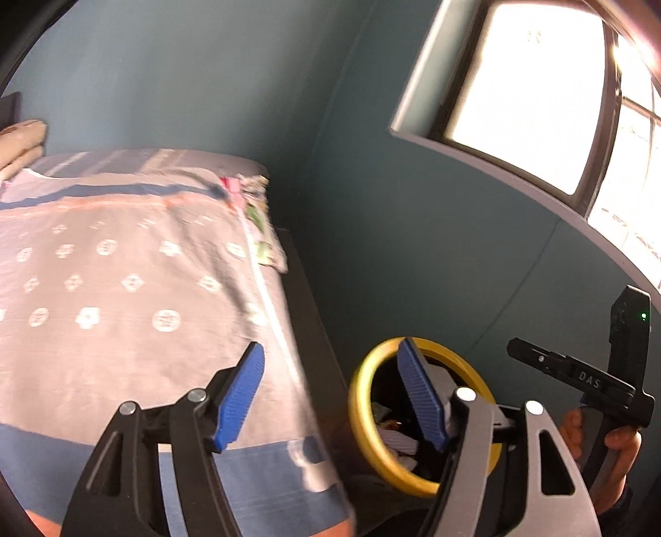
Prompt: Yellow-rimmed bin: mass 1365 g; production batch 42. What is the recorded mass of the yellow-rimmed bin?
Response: 1365 g

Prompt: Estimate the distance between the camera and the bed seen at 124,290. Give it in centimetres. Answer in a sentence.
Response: The bed seen at 124,290 appears at a camera distance of 34.9 cm.

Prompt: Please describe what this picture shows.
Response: The picture shows a gripper with blue finger pads in a room with blue-grey walls, a bed with a patterned cover, a yellow-rimmed bin, a bright window, and a hand holding a black device at the right.

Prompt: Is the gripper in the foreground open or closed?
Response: The gripper is open.

